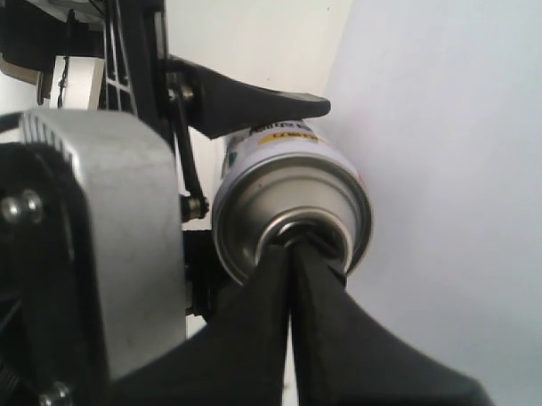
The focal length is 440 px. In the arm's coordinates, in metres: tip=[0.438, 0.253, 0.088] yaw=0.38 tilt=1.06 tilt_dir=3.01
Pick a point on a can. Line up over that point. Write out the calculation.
Can: at (289, 189)
Spot straight below the gripper: (497, 279)
Error right in the image ~ -0.017 m
Error up in the image ~ 0.031 m
Image right, in the arm's axes = (cos(yaw), sin(yaw)) = (cos(0.38), sin(0.38)) = (0.929, 0.371)
Image up, in the arm's axes = (-sin(yaw), cos(yaw)) = (-0.371, 0.929)
Move = error right * image right + error up * image up = -0.017 * (0.929, 0.371) + 0.031 * (-0.371, 0.929) = (-0.027, 0.022) m
New position = tip + move = (0.438, 0.253) + (-0.027, 0.022) = (0.411, 0.275) m
Length of the move = sqrt((-0.027)**2 + 0.022**2) = 0.035 m
Lined up before moving (within 0.02 m)? 0.035 >= 0.02, so no
